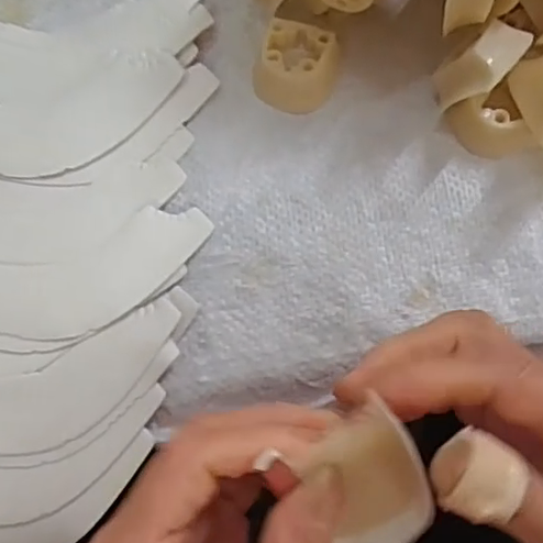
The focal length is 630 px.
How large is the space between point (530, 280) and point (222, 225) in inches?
5.30

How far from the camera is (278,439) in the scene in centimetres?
17.9

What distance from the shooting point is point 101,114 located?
11.40 inches

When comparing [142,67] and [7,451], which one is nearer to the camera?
[7,451]

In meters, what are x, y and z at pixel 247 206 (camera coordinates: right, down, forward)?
(-0.010, -0.029, 0.282)

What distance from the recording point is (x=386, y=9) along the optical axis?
0.984 feet

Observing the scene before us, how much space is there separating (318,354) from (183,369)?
56 mm

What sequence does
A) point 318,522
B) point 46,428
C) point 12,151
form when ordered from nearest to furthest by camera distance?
1. point 318,522
2. point 46,428
3. point 12,151

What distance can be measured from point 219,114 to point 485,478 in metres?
0.20

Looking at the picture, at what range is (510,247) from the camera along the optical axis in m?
0.27

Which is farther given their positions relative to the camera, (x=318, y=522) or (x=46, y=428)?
(x=46, y=428)

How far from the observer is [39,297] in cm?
26.9

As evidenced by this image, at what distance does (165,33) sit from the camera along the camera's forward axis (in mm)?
293

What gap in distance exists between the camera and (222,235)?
27.8 centimetres

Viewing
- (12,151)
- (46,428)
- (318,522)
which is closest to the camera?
(318,522)

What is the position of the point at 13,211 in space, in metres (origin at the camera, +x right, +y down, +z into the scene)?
(-0.111, -0.026, 0.283)

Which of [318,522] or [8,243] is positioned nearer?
[318,522]

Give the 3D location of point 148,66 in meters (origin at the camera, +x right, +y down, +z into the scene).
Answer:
(-0.055, -0.093, 0.291)

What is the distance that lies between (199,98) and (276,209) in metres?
0.06

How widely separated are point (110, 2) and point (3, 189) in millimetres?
106

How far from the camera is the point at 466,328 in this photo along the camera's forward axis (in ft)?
0.69

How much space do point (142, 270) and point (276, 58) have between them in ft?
0.36

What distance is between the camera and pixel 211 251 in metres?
0.28
